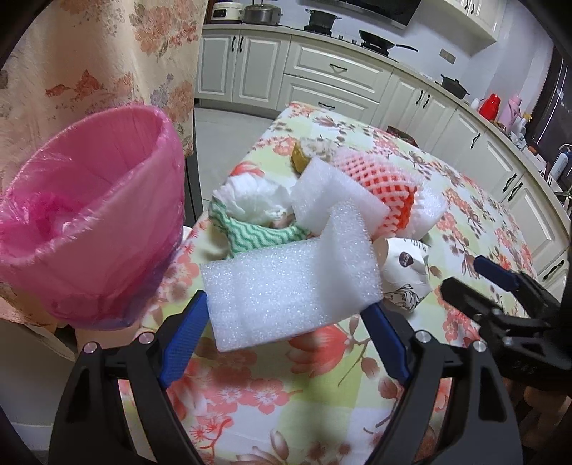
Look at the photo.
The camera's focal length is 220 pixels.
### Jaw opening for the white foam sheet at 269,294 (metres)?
0.051 metres

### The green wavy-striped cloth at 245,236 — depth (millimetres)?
162 millimetres

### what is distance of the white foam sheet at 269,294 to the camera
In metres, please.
0.114 metres

